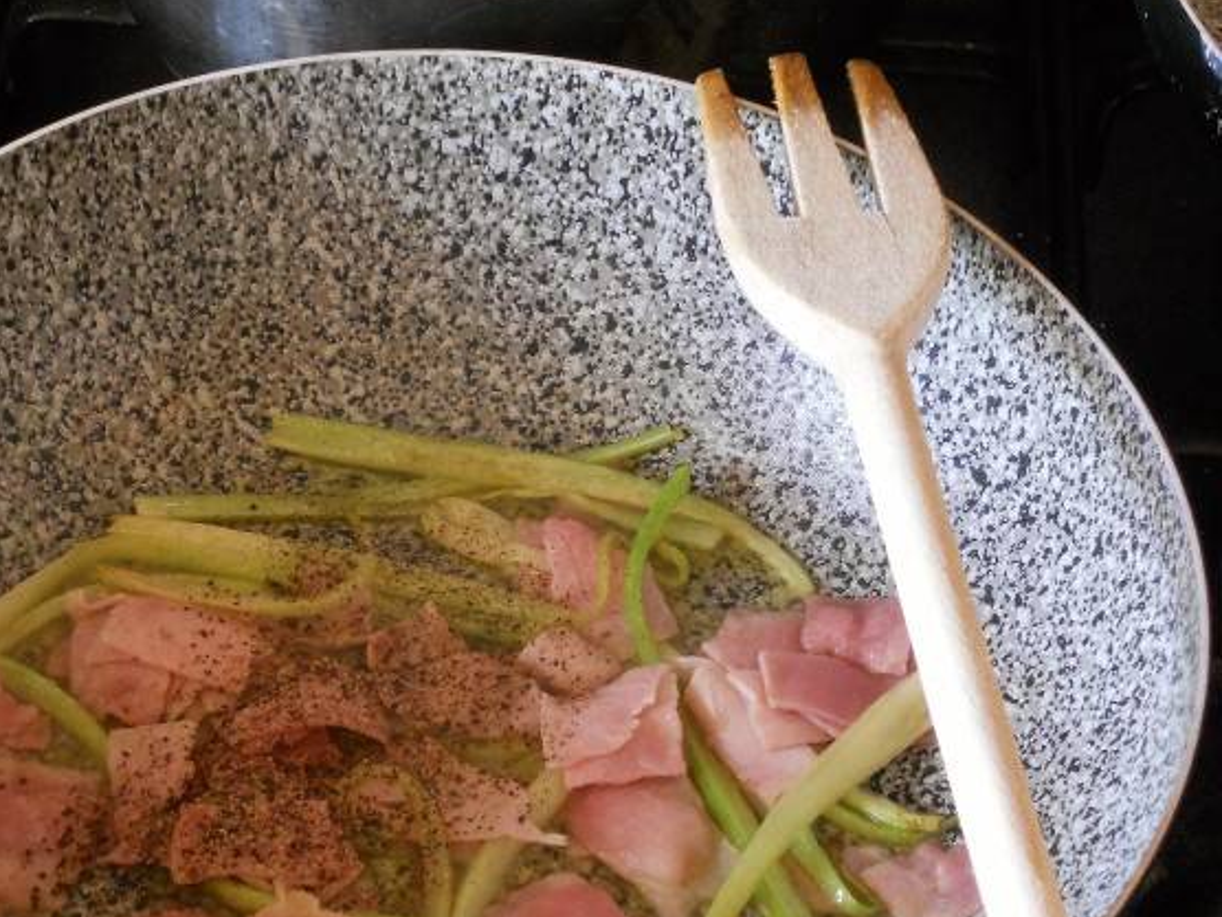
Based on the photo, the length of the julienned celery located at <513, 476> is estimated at 0.117 m.
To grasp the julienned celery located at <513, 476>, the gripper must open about 0.008 m.
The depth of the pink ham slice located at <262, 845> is 0.511 m.
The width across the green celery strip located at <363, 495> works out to 0.007 m.
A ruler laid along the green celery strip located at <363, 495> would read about 0.116 m.
